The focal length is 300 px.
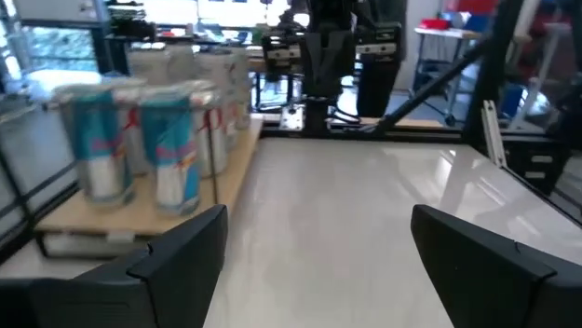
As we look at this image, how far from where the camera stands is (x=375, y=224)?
436mm

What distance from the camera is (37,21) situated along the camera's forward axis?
3522mm

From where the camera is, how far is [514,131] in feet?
2.285

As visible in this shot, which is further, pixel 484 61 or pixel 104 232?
pixel 484 61

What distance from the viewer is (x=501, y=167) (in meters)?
0.620

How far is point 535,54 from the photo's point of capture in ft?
7.528

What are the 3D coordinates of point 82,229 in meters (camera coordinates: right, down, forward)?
(-0.220, 0.069, 0.316)

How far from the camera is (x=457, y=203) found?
0.494 meters

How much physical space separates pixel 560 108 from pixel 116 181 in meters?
0.865

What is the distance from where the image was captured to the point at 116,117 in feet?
1.071

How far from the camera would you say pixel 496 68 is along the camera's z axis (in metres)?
0.618

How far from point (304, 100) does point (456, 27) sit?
2491 millimetres

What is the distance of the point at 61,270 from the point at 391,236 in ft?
1.299

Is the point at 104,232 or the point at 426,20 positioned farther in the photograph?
the point at 426,20

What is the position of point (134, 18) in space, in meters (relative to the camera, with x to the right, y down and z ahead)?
(-1.750, -1.630, 3.357)

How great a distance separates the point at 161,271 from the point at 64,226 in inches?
13.07

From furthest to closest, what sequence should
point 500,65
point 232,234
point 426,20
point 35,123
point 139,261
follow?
point 35,123 → point 426,20 → point 500,65 → point 232,234 → point 139,261

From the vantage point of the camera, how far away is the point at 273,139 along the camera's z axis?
28.24 inches

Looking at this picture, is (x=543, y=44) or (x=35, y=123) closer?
(x=543, y=44)

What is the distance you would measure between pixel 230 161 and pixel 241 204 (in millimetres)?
72

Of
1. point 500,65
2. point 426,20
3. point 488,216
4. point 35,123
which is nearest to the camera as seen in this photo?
point 488,216

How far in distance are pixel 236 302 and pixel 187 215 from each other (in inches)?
4.32

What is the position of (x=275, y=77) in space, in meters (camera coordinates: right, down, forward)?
(-0.024, -0.132, 0.464)
